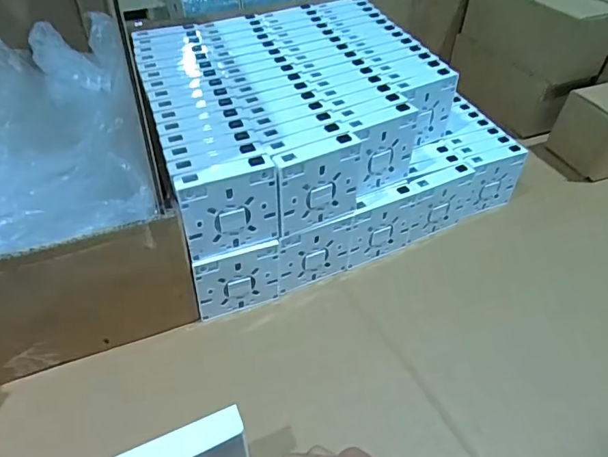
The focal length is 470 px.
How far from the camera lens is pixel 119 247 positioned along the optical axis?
0.380 m

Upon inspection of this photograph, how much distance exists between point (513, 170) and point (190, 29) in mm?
452

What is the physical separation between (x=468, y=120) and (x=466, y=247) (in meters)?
0.179

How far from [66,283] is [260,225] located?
171mm

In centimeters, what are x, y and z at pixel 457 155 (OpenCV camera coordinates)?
(18.9, -9.0, 58.0)

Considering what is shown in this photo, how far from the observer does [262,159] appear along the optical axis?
411 mm

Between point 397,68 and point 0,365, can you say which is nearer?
point 0,365

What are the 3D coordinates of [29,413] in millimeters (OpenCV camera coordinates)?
(-243, 163, 416)

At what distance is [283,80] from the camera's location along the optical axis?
0.519 meters

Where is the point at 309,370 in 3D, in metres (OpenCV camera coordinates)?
(0.005, 0.136, 0.452)

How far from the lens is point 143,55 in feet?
1.805

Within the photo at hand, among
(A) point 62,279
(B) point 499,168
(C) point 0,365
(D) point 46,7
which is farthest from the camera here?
(B) point 499,168

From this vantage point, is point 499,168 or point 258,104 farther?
point 499,168

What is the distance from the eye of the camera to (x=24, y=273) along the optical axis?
35.9 cm

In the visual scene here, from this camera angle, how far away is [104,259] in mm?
382

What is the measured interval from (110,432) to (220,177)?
0.245 metres

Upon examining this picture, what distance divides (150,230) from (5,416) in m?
0.216

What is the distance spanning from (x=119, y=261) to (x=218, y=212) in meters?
0.091

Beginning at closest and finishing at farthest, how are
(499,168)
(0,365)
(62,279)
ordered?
(62,279) → (0,365) → (499,168)

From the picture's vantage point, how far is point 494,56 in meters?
0.772

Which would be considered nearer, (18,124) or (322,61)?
(18,124)

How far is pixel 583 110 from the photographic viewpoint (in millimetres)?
670

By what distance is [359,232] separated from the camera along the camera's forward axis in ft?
1.728
